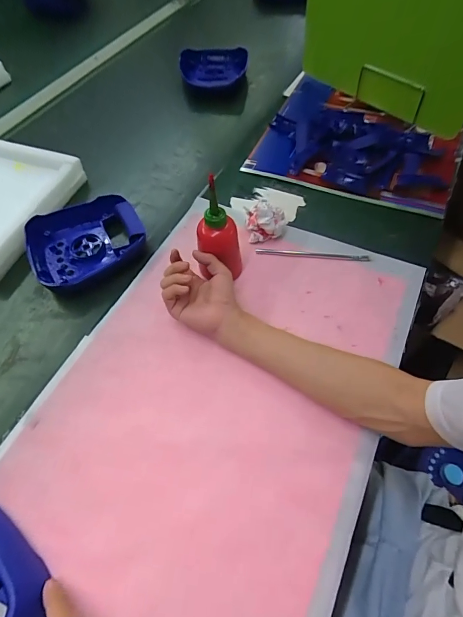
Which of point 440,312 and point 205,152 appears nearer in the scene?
point 205,152

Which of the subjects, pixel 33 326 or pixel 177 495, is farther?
pixel 33 326

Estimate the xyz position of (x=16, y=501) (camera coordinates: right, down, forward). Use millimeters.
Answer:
(-239, 215, 411)

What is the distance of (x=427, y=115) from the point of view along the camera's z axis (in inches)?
32.06

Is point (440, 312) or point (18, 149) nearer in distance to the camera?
point (18, 149)

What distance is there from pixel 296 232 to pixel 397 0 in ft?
1.092

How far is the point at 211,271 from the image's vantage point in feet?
1.701

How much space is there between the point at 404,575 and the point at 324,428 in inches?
7.40

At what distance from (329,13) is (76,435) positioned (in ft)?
2.031

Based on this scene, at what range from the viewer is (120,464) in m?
0.440

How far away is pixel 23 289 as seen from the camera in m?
0.596

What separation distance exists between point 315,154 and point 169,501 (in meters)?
0.638

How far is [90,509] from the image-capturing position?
411 mm

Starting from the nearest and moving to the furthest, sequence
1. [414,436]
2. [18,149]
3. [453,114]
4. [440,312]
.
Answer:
[414,436] < [18,149] < [453,114] < [440,312]

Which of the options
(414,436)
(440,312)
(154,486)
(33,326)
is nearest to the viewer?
(414,436)

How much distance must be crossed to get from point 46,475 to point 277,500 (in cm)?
26.9

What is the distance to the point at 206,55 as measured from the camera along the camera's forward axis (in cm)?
93.7

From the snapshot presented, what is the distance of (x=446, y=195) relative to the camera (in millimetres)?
673

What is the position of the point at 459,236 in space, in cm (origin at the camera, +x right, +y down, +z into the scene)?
(65.7, -20.8, 106.2)

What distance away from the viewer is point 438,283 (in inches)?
41.16

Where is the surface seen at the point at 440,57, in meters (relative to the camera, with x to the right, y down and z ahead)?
(0.378, -0.454, 0.669)

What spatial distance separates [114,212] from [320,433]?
1.606ft

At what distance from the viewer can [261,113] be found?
0.943 meters
